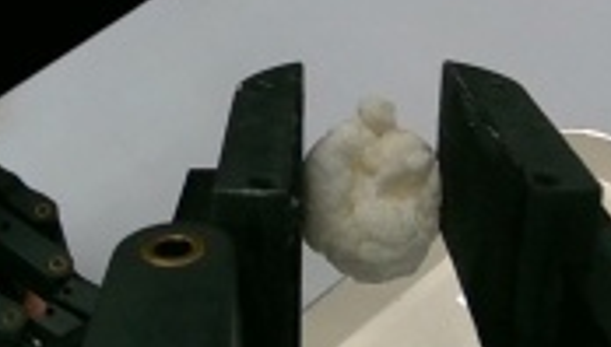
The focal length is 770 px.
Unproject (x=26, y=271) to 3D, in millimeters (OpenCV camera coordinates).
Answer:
(-88, 30, 247)

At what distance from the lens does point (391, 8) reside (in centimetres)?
40.0

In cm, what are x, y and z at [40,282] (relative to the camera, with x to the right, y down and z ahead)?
(-8.3, 3.4, 24.5)

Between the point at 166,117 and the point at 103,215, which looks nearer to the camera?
the point at 103,215

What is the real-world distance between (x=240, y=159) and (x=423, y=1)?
32.8 centimetres

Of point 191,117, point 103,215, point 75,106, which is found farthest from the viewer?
point 75,106

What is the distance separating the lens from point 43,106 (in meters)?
0.489

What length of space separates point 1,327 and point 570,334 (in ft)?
0.635

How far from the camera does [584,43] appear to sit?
321 mm

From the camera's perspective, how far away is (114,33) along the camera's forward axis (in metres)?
0.525

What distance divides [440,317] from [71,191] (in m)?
0.227

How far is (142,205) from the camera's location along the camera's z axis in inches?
14.74

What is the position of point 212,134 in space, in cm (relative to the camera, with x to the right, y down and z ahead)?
(-4.7, -2.0, 38.8)

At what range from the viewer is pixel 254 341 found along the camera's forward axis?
0.267 ft

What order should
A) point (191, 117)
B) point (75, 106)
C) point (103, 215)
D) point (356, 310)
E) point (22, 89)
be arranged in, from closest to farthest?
point (356, 310) < point (103, 215) < point (191, 117) < point (75, 106) < point (22, 89)

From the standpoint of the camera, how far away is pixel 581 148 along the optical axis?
268mm

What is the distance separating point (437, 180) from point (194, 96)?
342 millimetres

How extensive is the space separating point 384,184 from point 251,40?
36.2 cm

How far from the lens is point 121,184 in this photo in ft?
1.293

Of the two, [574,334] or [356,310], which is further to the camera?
[356,310]

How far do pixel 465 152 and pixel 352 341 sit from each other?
188 millimetres

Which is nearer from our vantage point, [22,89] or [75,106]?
[75,106]

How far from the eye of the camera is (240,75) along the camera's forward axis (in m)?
0.417
